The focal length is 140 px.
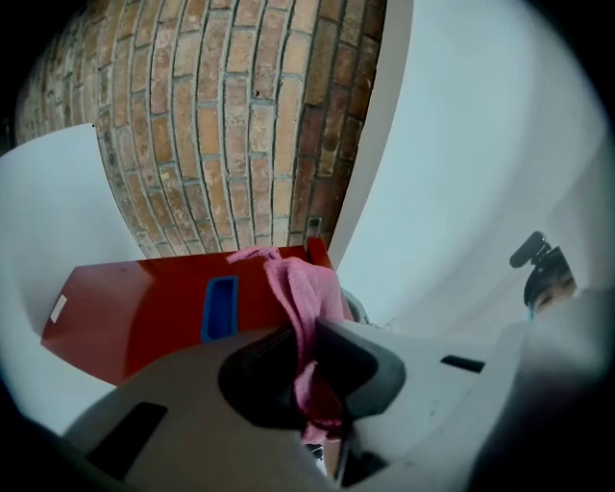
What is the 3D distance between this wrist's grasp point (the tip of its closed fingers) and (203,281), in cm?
14.5

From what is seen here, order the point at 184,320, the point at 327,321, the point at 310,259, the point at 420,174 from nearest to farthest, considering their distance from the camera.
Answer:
the point at 327,321, the point at 184,320, the point at 310,259, the point at 420,174

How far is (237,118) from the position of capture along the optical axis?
0.784 feet

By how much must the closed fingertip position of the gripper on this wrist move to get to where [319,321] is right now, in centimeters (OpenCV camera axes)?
(0.2, 0.1, -1.3)

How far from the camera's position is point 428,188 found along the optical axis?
1.066 feet

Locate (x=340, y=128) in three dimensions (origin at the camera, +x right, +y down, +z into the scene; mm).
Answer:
(89, -305, 305)

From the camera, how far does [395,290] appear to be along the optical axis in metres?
0.844

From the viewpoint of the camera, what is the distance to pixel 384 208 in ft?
1.096

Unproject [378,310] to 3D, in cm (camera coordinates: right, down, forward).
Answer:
(60.2, 53.8, 107.7)

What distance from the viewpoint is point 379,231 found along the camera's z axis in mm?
387

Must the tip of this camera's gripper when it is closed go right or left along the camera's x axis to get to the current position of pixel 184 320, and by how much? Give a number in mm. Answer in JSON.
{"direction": "left", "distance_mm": 138}

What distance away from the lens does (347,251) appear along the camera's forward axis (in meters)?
0.408

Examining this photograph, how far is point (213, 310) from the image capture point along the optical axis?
130 millimetres

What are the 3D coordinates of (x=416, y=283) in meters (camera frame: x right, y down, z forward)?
(0.849, 0.288, 0.935)

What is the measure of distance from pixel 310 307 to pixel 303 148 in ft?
1.203

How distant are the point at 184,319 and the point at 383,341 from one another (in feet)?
0.597

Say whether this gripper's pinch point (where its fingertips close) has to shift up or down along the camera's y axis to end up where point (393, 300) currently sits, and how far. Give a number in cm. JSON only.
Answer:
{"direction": "down", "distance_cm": 37.3}

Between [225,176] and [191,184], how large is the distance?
9.4cm

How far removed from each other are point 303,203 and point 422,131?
1.182ft

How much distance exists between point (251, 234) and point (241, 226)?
4.5 centimetres

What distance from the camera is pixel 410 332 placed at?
179.7 centimetres

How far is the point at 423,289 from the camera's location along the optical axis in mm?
1186

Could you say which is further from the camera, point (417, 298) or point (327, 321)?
point (417, 298)

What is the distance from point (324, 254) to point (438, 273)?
141.9 centimetres

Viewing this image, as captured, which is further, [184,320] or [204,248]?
[204,248]

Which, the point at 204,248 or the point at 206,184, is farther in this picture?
the point at 204,248

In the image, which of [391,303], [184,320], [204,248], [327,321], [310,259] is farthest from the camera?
[391,303]
